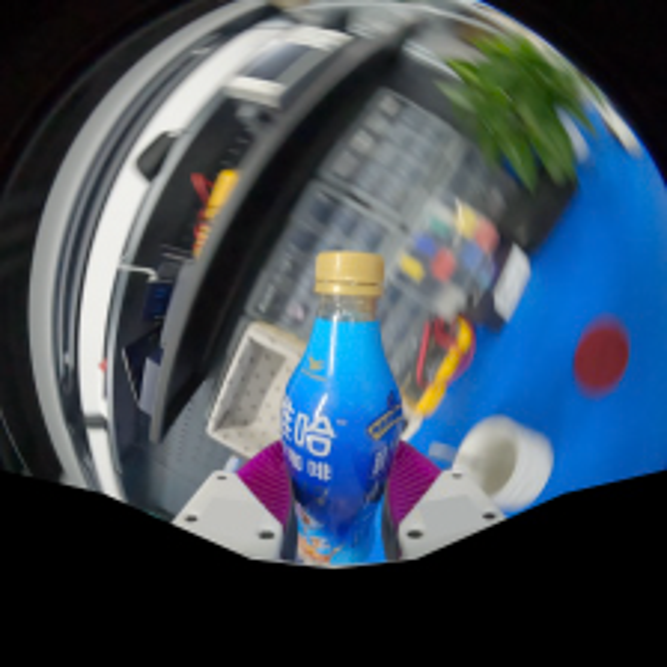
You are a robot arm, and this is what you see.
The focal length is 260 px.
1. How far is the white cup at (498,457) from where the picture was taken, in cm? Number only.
19.1
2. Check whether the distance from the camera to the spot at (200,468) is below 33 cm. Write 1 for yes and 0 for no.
0
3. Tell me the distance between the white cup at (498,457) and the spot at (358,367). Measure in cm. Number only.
21.0
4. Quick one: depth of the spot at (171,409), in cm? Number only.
47.0
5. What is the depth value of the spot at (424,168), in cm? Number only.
40.5
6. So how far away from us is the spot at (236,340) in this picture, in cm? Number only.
48.2
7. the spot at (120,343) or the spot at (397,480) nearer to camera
spot at (397,480)
